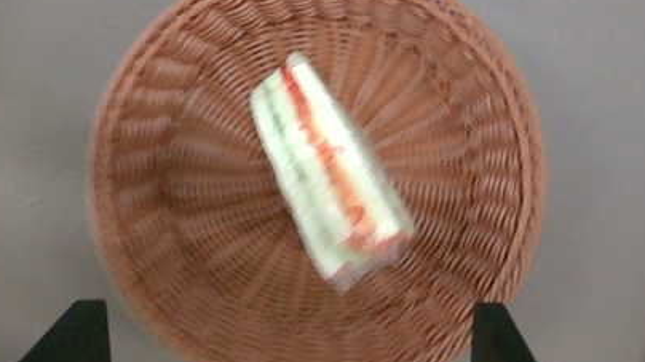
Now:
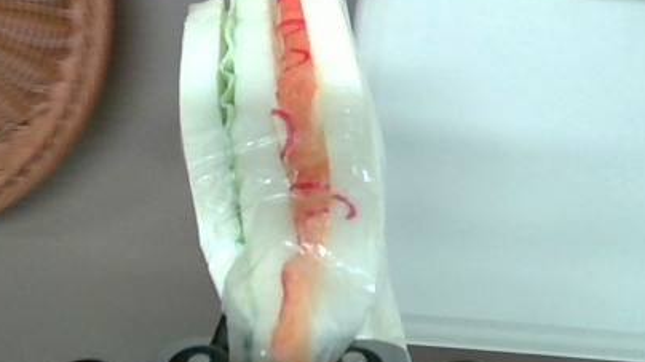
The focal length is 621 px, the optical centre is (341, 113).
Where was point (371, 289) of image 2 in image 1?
moved
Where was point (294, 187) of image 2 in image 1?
out of view
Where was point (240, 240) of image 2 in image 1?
out of view
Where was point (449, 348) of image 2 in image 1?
out of view
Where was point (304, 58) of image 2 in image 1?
out of view
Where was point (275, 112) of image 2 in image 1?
out of view
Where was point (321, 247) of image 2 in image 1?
out of view
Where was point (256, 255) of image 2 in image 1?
out of view
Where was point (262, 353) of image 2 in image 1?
moved
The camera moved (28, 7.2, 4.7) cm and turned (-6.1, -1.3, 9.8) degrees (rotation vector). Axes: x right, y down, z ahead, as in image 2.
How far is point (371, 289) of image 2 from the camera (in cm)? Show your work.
In image 1: it moved, so can't triangulate
Depth by eye ≈ 13.4 cm
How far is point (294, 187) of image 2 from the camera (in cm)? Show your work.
In image 1: out of view, so can't triangulate
Depth by eye ≈ 14.5 cm
